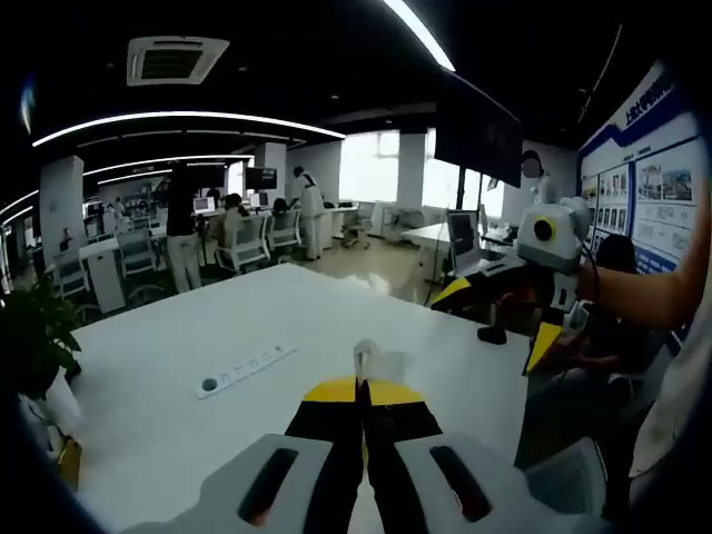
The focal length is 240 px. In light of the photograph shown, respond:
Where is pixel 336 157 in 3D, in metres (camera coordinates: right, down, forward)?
(-0.633, -2.878, 5.706)

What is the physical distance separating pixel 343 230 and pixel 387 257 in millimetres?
1195

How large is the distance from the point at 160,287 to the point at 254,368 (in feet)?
10.09

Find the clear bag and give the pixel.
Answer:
[373, 362]

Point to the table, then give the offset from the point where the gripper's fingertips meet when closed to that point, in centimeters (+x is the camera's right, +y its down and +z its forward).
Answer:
(167, 356), offset (-52.5, 19.4, 32.2)

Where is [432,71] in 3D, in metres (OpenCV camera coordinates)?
(0.969, -2.644, 2.262)

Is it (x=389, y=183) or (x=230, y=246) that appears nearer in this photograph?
(x=230, y=246)

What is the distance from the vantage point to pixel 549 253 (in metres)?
0.18

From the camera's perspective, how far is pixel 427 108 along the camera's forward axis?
3.33 metres

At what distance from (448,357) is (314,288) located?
0.60 m

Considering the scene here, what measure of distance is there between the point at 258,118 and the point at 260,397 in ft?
15.00

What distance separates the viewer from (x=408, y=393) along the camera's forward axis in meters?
0.08

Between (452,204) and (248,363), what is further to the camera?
(452,204)

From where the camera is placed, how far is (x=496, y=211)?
3917 mm

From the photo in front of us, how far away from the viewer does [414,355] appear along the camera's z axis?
572 millimetres

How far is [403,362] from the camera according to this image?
54.5cm

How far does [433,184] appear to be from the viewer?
460.3cm

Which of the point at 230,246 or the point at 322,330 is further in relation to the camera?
the point at 230,246

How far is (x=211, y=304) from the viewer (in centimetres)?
75.4
